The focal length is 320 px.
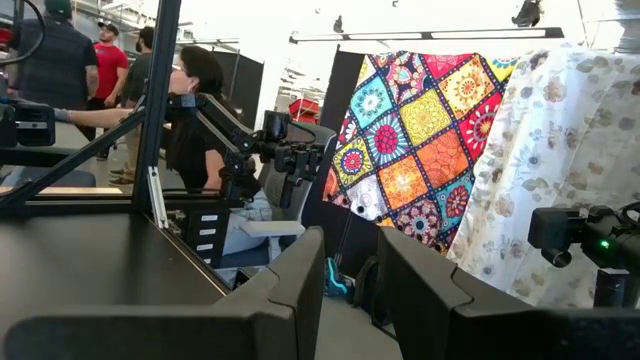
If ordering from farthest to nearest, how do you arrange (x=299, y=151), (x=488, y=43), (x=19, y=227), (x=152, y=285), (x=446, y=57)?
(x=488, y=43)
(x=446, y=57)
(x=299, y=151)
(x=19, y=227)
(x=152, y=285)

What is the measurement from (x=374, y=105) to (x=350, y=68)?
37.6cm

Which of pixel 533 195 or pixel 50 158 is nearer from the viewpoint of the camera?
pixel 50 158

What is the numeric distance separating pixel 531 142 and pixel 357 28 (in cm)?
282.2

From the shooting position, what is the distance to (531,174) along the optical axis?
5.341 ft

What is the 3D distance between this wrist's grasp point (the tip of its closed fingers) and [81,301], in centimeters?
44.6

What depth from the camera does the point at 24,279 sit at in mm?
419

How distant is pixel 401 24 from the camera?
3.578 meters

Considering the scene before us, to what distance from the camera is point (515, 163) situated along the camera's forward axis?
1.656 meters

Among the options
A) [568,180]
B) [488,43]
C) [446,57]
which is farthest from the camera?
[488,43]

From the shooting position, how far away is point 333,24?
3968mm

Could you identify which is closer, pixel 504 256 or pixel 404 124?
pixel 504 256

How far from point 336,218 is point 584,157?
1.598 meters

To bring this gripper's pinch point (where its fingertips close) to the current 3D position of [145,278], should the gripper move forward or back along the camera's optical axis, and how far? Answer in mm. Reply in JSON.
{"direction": "forward", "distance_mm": 372}

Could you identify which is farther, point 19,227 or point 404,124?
point 404,124

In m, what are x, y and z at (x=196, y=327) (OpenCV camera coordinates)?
(-0.014, 0.016, 0.035)

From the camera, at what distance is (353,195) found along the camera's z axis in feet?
8.091

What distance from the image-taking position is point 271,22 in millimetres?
4109

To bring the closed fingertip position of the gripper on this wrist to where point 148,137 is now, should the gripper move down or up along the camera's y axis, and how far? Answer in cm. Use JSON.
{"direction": "up", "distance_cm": 12.2}

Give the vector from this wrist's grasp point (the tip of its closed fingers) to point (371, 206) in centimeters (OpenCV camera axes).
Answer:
(34.7, 15.3, 227.7)

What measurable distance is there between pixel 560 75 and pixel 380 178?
1.188m

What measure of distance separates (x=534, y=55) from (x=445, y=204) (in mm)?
963

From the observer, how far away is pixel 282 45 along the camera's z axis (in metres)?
4.138

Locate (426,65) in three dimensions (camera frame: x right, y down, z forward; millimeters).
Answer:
(695, -789, 2165)

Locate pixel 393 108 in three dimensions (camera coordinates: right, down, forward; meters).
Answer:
(0.501, -0.529, 2.298)

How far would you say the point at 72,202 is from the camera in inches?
26.01

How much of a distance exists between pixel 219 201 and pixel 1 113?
1.650ft
